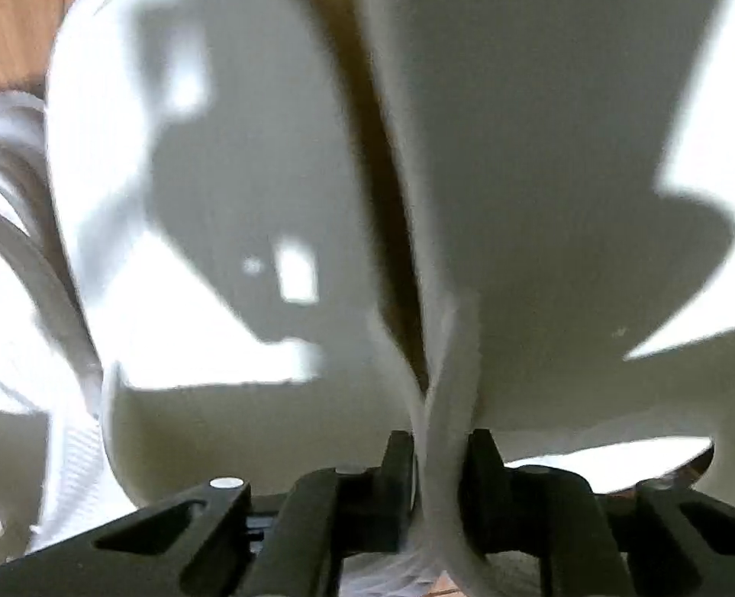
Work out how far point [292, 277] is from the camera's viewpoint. Estimated at 174 mm.
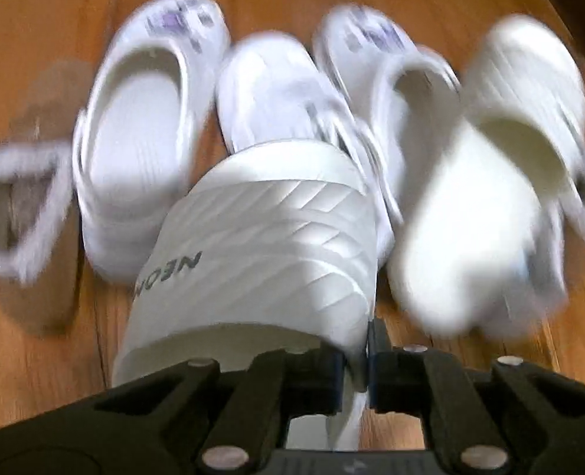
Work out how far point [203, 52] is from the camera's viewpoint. Estimated at 317 mm.
